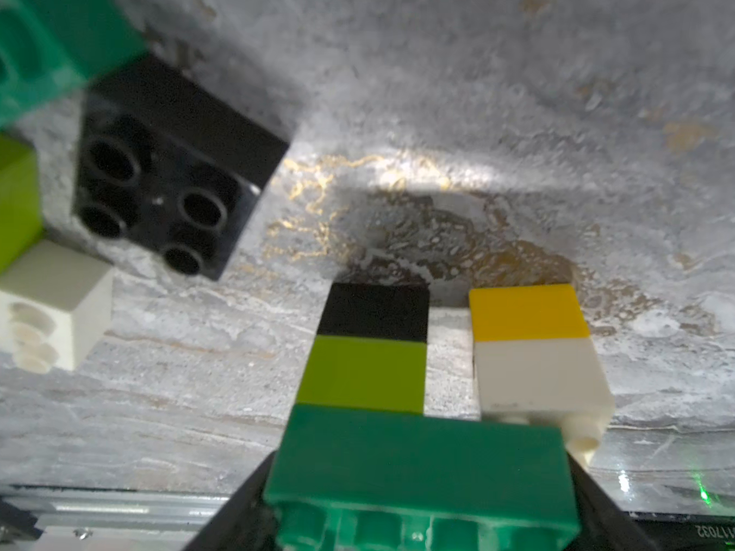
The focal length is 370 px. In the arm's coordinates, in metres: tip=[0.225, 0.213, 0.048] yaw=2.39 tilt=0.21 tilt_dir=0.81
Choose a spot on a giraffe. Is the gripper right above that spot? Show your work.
Giraffe: pixel (410, 452)
Going straight down, the gripper lands at: (423, 470)
Error right in the image ≈ -0.003 m
Error up in the image ≈ 0.021 m
Image right, in the arm's axes = (cos(yaw), sin(yaw)) = (cos(2.39), sin(2.39)) = (-0.731, 0.683)
Image up, in the arm's axes = (-sin(yaw), cos(yaw)) = (-0.683, -0.731)
Move = error right × image right + error up × image up = -0.003 × (-0.731, 0.683) + 0.021 × (-0.683, -0.731) = (-0.012, -0.017) m
Goal = tip + move = (0.225, 0.213) + (-0.012, -0.017) = (0.213, 0.196) m
Length of the move = √((-0.012)² + (-0.017)²) = 0.021 m
Lined up (within 0.02 m)? 0.021 ≥ 0.02, so no
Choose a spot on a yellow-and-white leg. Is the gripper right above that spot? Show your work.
Yellow-and-white leg: pixel (535, 349)
Going straight down, the gripper lands at: (423, 470)
Error right in the image ≈ 0.030 m
Error up in the image ≈ 0.022 m
Image right, in the arm's axes = (cos(yaw), sin(yaw)) = (cos(2.39), sin(2.39)) = (-0.731, 0.683)
Image up, in the arm's axes = (-sin(yaw), cos(yaw)) = (-0.683, -0.731)
Move = error right × image right + error up × image up = 0.030 × (-0.731, 0.683) + 0.022 × (-0.683, -0.731) = (-0.037, 0.004) m
Goal = tip + move = (0.225, 0.213) + (-0.037, 0.004) = (0.188, 0.217) m
Length of the move = √((-0.037)² + 0.004²) = 0.037 m
Lined up (within 0.02 m)? 0.037 ≥ 0.02, so no
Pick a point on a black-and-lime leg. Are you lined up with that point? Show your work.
Black-and-lime leg: pixel (367, 349)
Going straight down, the gripper lands at: (423, 470)
Error right in the image ≈ -0.015 m
Error up in the image ≈ 0.022 m
Image right, in the arm's axes = (cos(yaw), sin(yaw)) = (cos(2.39), sin(2.39)) = (-0.731, 0.683)
Image up, in the arm's axes = (-sin(yaw), cos(yaw)) = (-0.683, -0.731)
Move = error right × image right + error up × image up = -0.015 × (-0.731, 0.683) + 0.022 × (-0.683, -0.731) = (-0.004, -0.026) m
Goal = tip + move = (0.225, 0.213) + (-0.004, -0.026) = (0.221, 0.187) m
Length of the move = √((-0.004)² + (-0.026)²) = 0.026 m
Lined up (within 0.02 m)? 0.026 ≥ 0.02, so no
